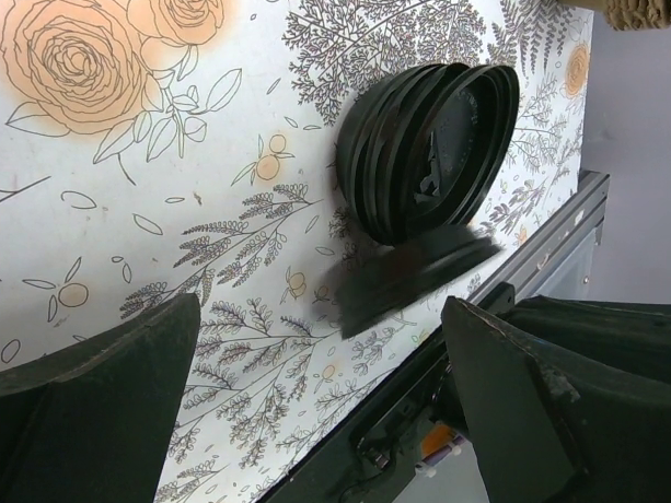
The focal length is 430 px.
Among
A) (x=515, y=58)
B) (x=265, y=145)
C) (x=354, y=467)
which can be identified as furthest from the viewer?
(x=354, y=467)

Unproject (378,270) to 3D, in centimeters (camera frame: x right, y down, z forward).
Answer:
(1.9, 0.9, 19.8)

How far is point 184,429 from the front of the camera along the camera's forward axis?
19.5 centimetres

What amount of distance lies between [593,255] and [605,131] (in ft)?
0.530

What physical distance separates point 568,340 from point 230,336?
138 mm

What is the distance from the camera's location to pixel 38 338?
0.469 feet

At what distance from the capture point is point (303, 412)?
0.816ft

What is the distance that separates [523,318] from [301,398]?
14.9cm

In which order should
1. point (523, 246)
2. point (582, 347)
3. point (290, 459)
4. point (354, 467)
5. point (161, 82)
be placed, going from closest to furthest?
1. point (582, 347)
2. point (161, 82)
3. point (290, 459)
4. point (354, 467)
5. point (523, 246)

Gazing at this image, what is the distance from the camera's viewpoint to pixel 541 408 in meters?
0.084

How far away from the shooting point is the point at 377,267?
0.653 feet

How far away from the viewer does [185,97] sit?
0.153m

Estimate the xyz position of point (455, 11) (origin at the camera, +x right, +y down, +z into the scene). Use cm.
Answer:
(6.6, -13.1, 23.4)

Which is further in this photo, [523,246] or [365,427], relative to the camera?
[523,246]

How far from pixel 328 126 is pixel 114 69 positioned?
0.094 metres

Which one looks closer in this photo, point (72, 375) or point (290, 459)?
point (72, 375)

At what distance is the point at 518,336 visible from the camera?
10.4 cm

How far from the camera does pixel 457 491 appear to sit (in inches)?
17.95

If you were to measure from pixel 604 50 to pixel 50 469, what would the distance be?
489 millimetres

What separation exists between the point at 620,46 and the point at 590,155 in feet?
0.377

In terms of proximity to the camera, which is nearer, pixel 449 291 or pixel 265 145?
pixel 265 145

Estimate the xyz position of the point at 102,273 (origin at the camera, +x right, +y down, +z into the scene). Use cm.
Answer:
(-8.3, 0.8, 15.1)

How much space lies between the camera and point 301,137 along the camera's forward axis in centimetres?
19.1
